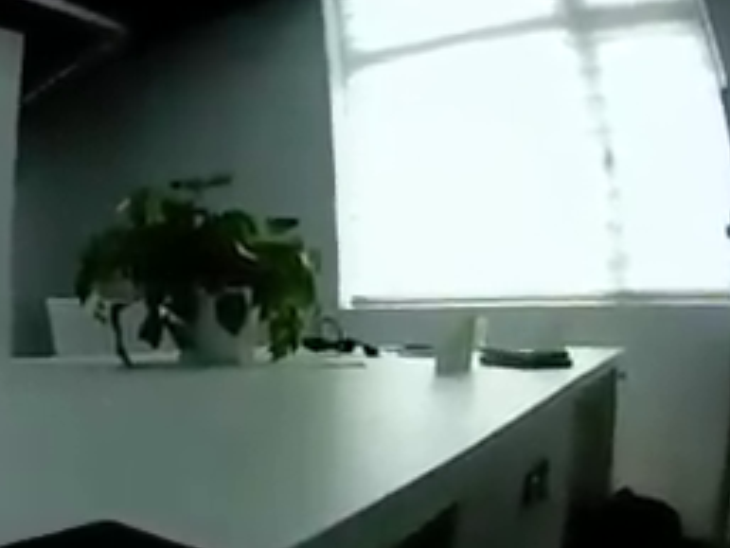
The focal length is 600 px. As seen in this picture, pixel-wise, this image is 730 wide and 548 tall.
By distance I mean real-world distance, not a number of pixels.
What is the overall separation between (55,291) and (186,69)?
190.9cm

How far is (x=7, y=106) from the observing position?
10.165 ft

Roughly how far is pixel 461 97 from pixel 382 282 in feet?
3.081

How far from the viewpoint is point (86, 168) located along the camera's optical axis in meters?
3.924

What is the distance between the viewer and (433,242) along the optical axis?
8.783 feet

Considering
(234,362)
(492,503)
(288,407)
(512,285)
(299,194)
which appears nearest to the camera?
(492,503)

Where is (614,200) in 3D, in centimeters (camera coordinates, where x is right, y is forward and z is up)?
(103.5, 226.8, 31.1)

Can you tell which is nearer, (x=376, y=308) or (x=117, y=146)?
(x=376, y=308)

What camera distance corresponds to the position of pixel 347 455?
279 mm

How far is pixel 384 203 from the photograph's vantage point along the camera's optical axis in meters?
2.817

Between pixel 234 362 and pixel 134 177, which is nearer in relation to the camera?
pixel 234 362

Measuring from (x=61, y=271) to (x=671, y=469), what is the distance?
158.59 inches

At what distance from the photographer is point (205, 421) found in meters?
0.381

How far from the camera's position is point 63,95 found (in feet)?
13.707

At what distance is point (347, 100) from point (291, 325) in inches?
85.75

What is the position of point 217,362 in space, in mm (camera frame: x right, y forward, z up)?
(-241, 947, -144)

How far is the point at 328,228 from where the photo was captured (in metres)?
2.913

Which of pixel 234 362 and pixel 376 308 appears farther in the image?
pixel 376 308

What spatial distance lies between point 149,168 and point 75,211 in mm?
820

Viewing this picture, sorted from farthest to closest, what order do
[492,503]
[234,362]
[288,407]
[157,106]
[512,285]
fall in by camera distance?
[157,106], [512,285], [234,362], [288,407], [492,503]

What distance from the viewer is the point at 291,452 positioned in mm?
279

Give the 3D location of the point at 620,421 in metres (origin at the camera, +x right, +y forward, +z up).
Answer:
(1.014, 2.097, -0.520)

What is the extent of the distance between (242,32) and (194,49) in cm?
40.1
